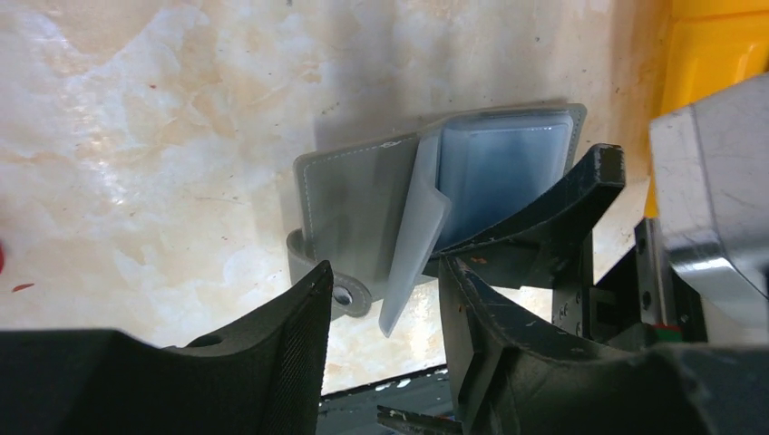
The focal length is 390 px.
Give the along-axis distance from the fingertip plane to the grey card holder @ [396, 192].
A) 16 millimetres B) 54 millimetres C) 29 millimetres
B)
